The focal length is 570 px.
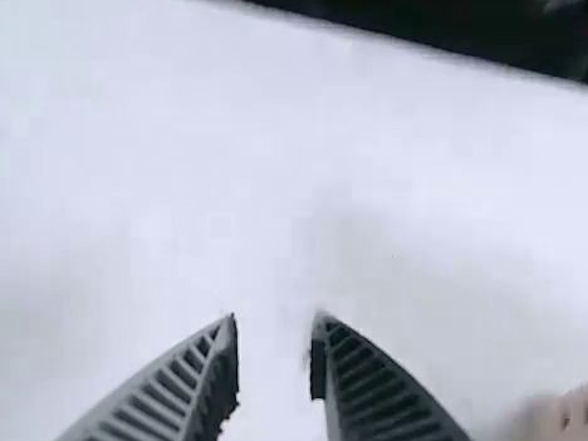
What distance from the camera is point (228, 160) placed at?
1.058 ft

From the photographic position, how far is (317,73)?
36.6 centimetres

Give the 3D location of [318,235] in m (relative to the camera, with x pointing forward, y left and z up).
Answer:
(0.301, -0.013, -0.008)

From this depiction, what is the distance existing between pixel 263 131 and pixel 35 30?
0.165 meters

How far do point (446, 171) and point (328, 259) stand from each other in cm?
9.5

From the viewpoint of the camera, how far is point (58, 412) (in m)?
0.233

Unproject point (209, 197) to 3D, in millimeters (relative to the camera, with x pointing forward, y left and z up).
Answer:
(307, 46, 12)

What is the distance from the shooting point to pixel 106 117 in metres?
0.329

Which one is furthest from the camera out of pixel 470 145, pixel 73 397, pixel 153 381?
pixel 470 145

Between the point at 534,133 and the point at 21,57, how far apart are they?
1.048 ft

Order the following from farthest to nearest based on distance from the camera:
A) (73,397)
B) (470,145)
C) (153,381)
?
(470,145)
(73,397)
(153,381)

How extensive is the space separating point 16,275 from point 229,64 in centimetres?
18.4

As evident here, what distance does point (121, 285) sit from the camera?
0.889ft

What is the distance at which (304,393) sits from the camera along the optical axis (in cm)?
25.1

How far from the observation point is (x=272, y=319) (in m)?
0.271

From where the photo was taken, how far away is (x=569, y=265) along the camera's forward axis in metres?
0.305

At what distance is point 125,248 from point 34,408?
3.33 inches

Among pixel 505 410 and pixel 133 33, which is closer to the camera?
pixel 505 410

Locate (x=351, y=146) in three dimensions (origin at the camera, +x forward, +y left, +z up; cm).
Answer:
(33.7, -3.4, 4.4)

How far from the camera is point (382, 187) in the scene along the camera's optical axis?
323 millimetres

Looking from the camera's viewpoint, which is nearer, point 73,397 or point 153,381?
point 153,381

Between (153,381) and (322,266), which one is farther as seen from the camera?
(322,266)

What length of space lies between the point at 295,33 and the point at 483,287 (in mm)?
208
